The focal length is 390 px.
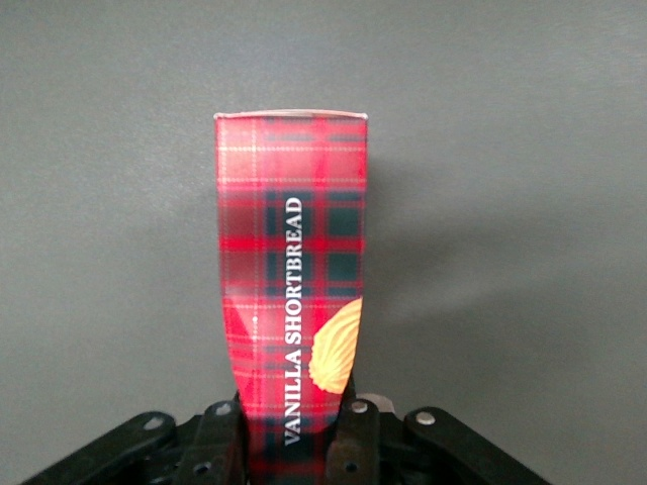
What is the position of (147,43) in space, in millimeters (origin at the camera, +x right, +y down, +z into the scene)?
(-91, -104, 198)

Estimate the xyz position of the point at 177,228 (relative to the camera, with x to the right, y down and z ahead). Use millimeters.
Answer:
(-80, -10, 211)

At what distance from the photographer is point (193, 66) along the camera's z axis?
20.0 cm

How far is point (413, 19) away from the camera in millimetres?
197

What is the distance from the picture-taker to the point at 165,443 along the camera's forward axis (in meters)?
0.107

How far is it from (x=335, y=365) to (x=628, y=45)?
0.222m

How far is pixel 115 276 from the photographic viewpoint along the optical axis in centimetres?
21.4

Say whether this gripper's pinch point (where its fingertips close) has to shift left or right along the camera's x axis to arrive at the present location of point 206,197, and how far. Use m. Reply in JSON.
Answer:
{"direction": "left", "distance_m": 0.052}

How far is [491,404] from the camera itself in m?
0.225

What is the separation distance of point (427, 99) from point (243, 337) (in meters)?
0.158

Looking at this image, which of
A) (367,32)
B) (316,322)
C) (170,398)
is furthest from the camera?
(170,398)

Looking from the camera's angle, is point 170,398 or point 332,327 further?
point 170,398

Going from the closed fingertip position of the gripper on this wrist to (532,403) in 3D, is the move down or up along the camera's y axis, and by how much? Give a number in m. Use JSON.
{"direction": "down", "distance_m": 0.038}

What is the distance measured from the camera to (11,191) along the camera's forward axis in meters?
0.208

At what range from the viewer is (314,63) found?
0.200 m

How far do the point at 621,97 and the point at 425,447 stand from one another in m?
0.209

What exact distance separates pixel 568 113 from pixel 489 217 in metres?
0.067

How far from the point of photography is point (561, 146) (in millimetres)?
206

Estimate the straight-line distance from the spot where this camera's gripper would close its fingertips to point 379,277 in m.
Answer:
0.075

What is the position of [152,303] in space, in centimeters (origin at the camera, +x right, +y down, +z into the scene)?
(-9.6, 3.1, 21.6)

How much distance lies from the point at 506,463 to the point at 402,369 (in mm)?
134

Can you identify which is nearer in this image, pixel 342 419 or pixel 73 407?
pixel 342 419

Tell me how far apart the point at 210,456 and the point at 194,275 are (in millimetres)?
137

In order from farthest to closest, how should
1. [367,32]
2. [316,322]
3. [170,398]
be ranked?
[170,398]
[367,32]
[316,322]

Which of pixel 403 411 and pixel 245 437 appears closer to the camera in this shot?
pixel 245 437

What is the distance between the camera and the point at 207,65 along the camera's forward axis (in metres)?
0.200

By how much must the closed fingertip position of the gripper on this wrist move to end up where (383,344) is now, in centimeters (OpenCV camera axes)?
(4.4, 0.2, 5.7)
